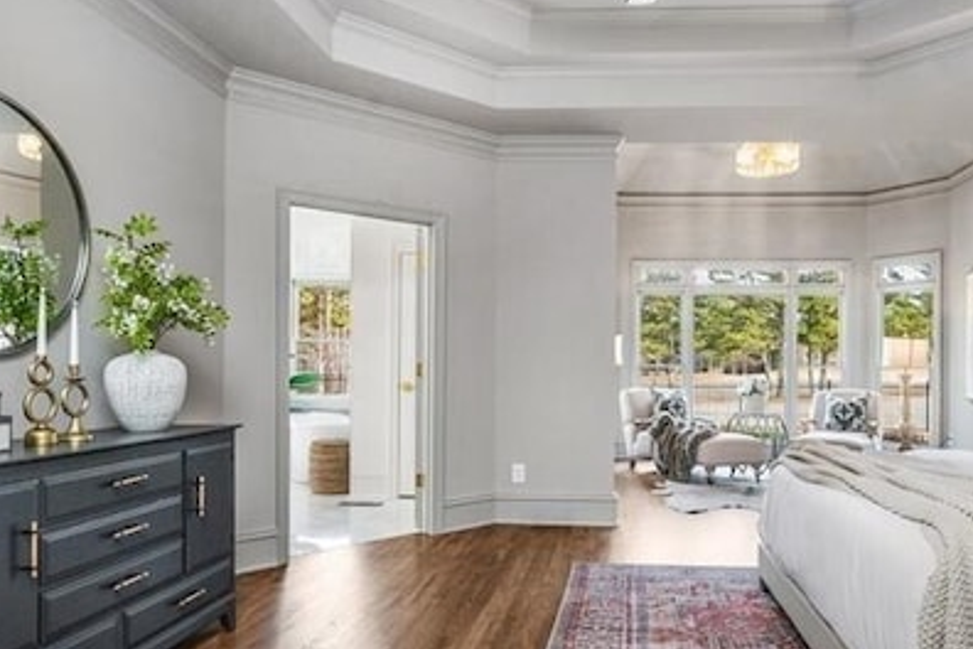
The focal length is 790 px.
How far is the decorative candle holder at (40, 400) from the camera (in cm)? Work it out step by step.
Edge pixels: (40, 354), (40, 447)
Real span ≈ 29.4 cm
Apparent span = 447 - 354 = 93 px
Depth = focal length × real span / apparent span = 790 × 29.4 / 93 = 249.7 cm
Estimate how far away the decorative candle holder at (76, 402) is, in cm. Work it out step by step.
Edge pixels: (74, 363), (74, 442)
Real span ≈ 26.9 cm
Apparent span = 442 - 363 = 79 px
Depth = focal length × real span / apparent span = 790 × 26.9 / 79 = 269.0 cm
